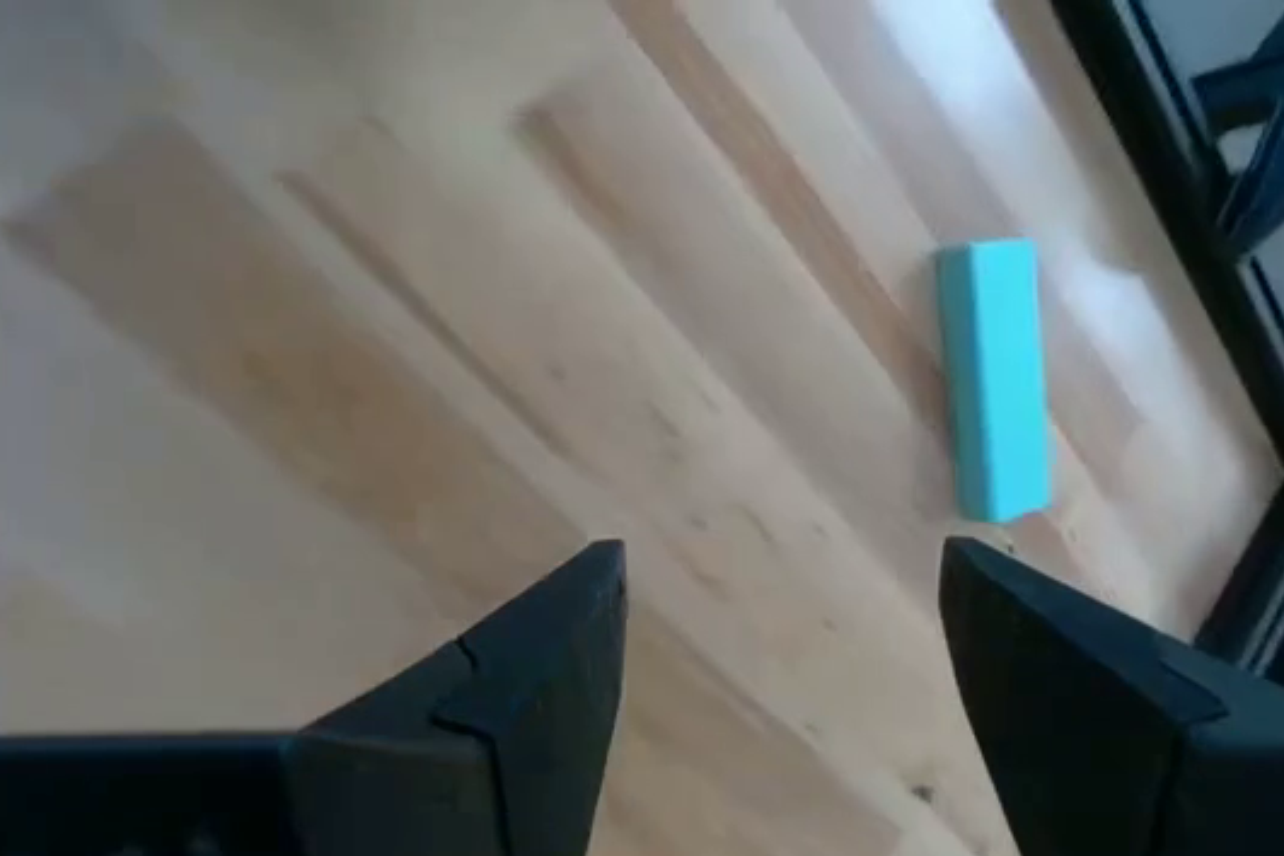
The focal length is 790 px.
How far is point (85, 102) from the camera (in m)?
0.152
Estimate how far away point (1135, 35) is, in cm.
27.6
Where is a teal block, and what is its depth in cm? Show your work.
Pixel: (985, 269)
Edge pixels: (984, 242), (1008, 518)
Span in pixels = √((1008 − 984)² + (518 − 242)²) = 277 px
True span ≈ 9.0 cm
Depth = focal length × true span / span in pixels = 790 × 9.0 / 277 = 25.7 cm
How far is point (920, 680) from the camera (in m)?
0.268
